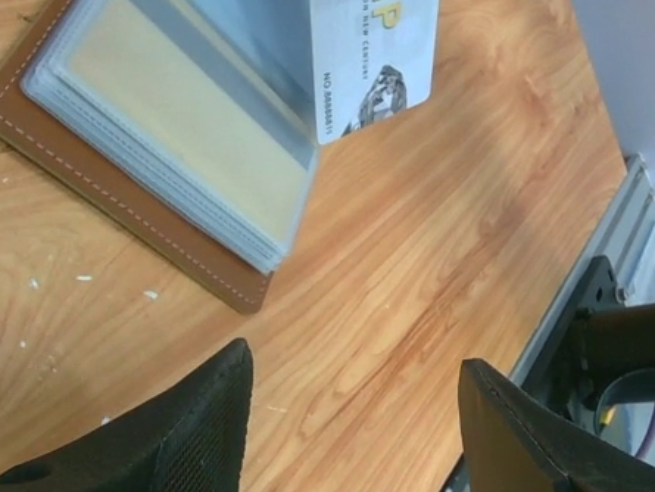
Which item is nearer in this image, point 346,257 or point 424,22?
point 424,22

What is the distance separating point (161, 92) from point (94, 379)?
0.285ft

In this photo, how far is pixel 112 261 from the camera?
18.9 centimetres

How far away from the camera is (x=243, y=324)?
21.9 centimetres

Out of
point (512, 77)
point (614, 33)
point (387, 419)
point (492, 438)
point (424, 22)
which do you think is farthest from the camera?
point (614, 33)

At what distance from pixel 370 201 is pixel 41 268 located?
0.150m

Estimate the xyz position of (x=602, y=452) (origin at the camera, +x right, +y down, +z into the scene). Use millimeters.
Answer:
(40, 30, 87)

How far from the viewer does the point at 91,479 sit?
0.076m

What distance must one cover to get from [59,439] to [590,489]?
0.140 meters

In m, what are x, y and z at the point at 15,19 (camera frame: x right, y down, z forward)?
(-0.086, -0.062, 0.184)

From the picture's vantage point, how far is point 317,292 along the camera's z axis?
249mm

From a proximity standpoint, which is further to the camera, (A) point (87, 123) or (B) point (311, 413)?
(B) point (311, 413)

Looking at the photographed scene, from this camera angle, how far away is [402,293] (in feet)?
0.951

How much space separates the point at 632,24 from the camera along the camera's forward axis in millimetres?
594

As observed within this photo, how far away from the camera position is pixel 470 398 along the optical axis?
0.128 m

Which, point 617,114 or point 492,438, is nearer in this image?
point 492,438

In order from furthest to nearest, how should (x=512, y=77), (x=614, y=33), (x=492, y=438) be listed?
(x=614, y=33)
(x=512, y=77)
(x=492, y=438)

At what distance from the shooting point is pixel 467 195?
353 millimetres

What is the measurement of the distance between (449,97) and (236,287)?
0.656 feet

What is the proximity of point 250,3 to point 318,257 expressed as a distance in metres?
0.095

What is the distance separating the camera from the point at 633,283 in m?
0.533

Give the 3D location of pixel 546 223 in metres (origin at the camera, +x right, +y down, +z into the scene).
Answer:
(0.150, -0.015, 0.428)

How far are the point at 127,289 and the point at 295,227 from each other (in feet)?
0.205
